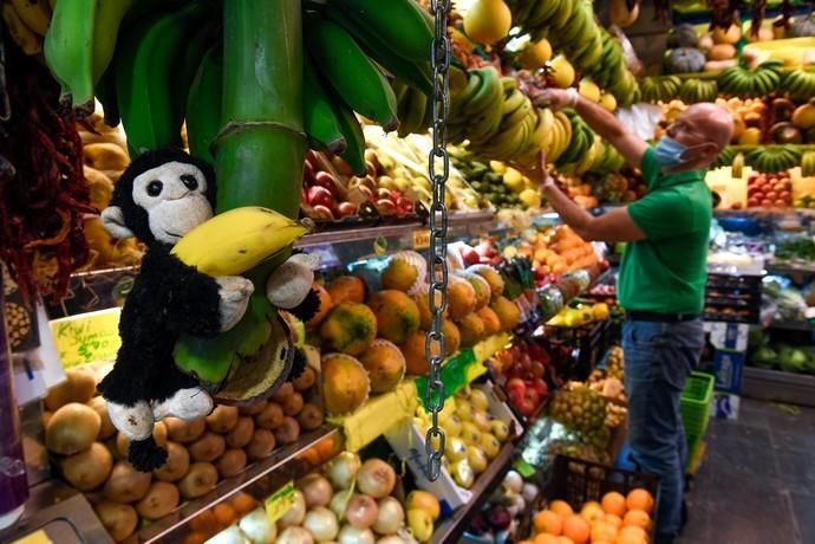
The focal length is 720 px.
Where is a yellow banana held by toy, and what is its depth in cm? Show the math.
Location: (238, 240)
Endpoints: (174, 254), (305, 226)
Span in pixels = sqrt((305 - 174)^2 + (254 - 226)^2) = 134 px
Actual span ≈ 12.7 cm
Depth = focal length * actual span / span in pixels = 720 * 12.7 / 134 = 68.2 cm
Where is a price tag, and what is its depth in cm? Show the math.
Location: (87, 337)
Endpoints: (57, 347), (118, 328)
Span in pixels = sqrt((118 - 57)^2 + (347 - 328)^2) = 64 px
Actual span ≈ 10.1 cm
Depth = focal length * actual span / span in pixels = 720 * 10.1 / 64 = 113.6 cm
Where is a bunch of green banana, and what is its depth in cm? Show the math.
Location: (750, 79)
Endpoints: (718, 85), (780, 75)
Span in pixels = sqrt((780 - 718)^2 + (85 - 75)^2) = 63 px
Actual span ≈ 38.3 cm
Depth = focal length * actual span / span in pixels = 720 * 38.3 / 63 = 437.7 cm
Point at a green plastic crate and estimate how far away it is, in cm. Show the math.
Location: (696, 405)
Endpoints: (689, 448), (699, 373)
Span in pixels = sqrt((699 - 689)^2 + (448 - 373)^2) = 76 px
Actual span ≈ 30.8 cm
Depth = focal length * actual span / span in pixels = 720 * 30.8 / 76 = 291.8 cm
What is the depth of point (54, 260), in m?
1.022
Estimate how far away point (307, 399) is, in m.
1.443
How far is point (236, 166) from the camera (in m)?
0.709
